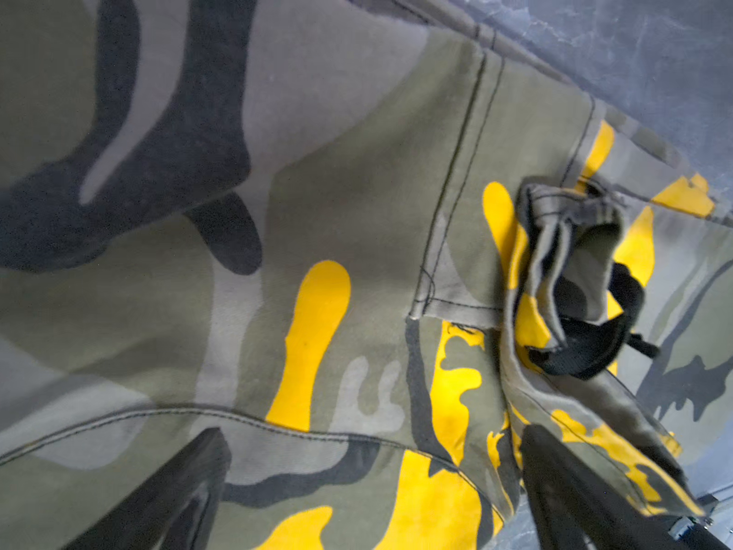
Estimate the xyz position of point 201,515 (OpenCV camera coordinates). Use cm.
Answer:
(-4.4, 6.0, 8.4)

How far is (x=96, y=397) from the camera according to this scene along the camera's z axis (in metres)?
0.10

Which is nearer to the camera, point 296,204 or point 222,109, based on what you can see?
point 222,109

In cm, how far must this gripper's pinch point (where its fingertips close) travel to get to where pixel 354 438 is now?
3.1

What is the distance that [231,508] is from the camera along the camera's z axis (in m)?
0.12

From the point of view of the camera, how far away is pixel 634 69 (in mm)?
168

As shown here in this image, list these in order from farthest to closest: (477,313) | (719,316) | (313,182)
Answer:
(719,316), (477,313), (313,182)

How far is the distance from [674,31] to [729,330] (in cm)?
25.0

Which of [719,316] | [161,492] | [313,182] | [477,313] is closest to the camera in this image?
[161,492]

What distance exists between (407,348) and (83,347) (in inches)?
4.46

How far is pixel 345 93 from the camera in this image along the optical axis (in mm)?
78

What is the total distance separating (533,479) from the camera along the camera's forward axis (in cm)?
8.8

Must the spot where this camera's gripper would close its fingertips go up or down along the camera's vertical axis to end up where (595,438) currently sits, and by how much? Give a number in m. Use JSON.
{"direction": "down", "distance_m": 0.022}

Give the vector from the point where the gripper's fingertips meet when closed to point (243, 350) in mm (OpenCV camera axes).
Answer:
(-43, -24, 17)

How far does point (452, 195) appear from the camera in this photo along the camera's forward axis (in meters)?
0.12

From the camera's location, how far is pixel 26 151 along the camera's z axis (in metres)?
0.07

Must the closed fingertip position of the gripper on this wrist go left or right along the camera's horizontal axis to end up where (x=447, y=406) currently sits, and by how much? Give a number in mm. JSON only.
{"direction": "right", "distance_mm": 43}

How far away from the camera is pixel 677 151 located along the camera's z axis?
19.6 cm

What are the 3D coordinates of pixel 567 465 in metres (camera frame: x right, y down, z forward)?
(0.049, 0.043, 0.076)

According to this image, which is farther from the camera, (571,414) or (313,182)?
(571,414)

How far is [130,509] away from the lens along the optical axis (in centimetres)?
6.4

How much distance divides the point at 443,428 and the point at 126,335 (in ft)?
0.47

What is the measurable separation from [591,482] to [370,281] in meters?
0.08

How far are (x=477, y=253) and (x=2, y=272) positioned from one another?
147mm

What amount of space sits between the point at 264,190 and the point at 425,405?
11.5 cm

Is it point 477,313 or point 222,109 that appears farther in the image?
point 477,313

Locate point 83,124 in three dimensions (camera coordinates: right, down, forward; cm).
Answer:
(-6.9, -3.4, 7.4)
